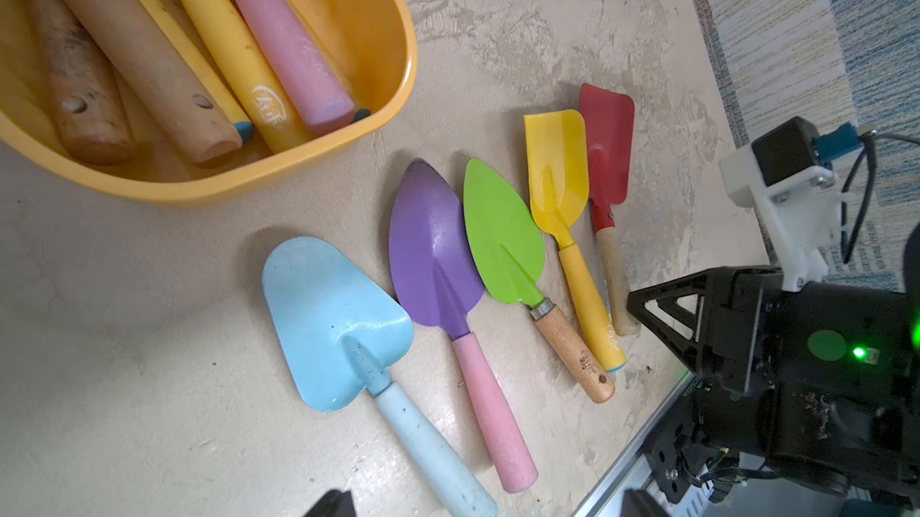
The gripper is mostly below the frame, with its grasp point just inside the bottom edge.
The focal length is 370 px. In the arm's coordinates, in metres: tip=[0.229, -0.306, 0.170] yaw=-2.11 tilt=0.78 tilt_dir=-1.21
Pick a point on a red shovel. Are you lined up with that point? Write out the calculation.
Red shovel: at (607, 108)
Going straight down, the gripper lands at: (356, 414)
Offset right in the picture ≈ 0.203 m
Offset up in the picture ≈ 0.235 m
Picture right, in the arm's axes = (cos(yaw), sin(yaw)) = (cos(-2.11), sin(-2.11)) = (-0.513, -0.858)
Picture up, in the arm's axes = (-sin(yaw), cos(yaw)) = (0.858, -0.513)
Move = offset right * picture right + offset up * picture up = 0.203 * (-0.513, -0.858) + 0.235 * (0.858, -0.513) = (0.097, -0.295) m
New position = tip + move = (0.229, -0.306) + (0.097, -0.295) = (0.326, -0.601) m
Length of the move = sqrt(0.097^2 + (-0.295)^2) = 0.311 m
Lined up (within 0.02 m)? 0.311 >= 0.02, so no
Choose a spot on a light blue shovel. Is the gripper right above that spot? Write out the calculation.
Light blue shovel: at (346, 331)
Going straight down, the gripper lands at: (356, 414)
Offset right in the picture ≈ -0.009 m
Offset up in the picture ≈ 0.046 m
Picture right, in the arm's axes = (cos(yaw), sin(yaw)) = (cos(-2.11), sin(-2.11)) = (-0.513, -0.858)
Picture up, in the arm's axes = (-sin(yaw), cos(yaw)) = (0.858, -0.513)
Move = offset right * picture right + offset up * picture up = -0.009 * (-0.513, -0.858) + 0.046 * (0.858, -0.513) = (0.044, -0.016) m
New position = tip + move = (0.229, -0.306) + (0.044, -0.016) = (0.273, -0.322) m
Length of the move = sqrt(0.044^2 + (-0.016)^2) = 0.047 m
Lined up (within 0.02 m)? 0.047 >= 0.02, so no
